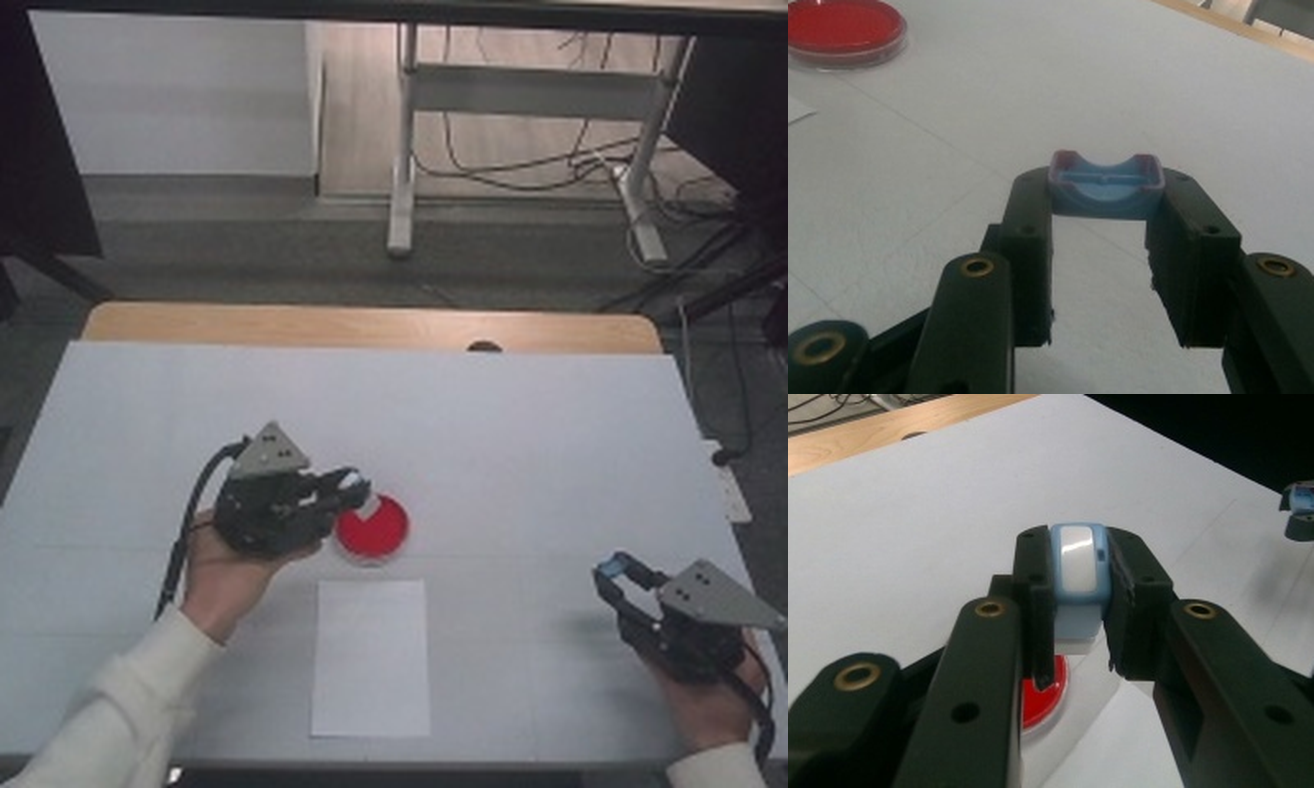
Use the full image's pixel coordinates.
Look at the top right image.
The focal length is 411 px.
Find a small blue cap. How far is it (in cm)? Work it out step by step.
Location: (1103, 184)
Edge pixels: (1047, 183), (1161, 188)
Apparent span = sqrt((1161 - 1047)^2 + (188 - 183)^2) = 114 px
Physical span: about 2.2 cm
Depth = focal length * physical span / apparent span = 411 * 2.2 / 114 = 7.9 cm
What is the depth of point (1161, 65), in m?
0.32
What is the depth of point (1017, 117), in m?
0.24
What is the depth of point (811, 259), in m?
0.16
